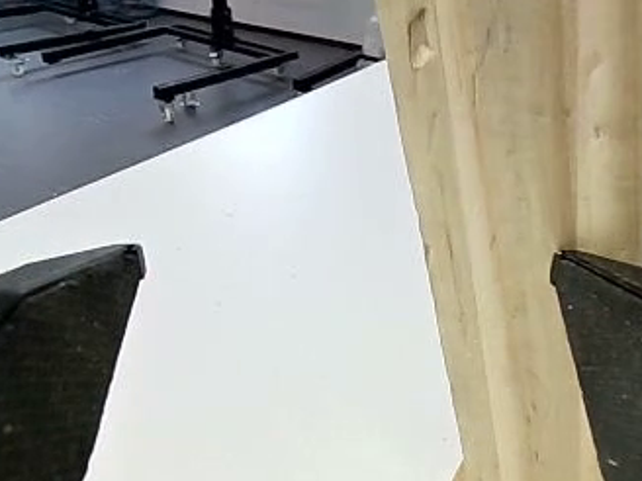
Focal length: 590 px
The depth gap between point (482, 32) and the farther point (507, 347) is 30mm.
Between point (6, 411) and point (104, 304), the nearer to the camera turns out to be point (6, 411).
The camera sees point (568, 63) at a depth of 78mm.
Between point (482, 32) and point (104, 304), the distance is 66mm.
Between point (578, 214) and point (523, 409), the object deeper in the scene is point (523, 409).
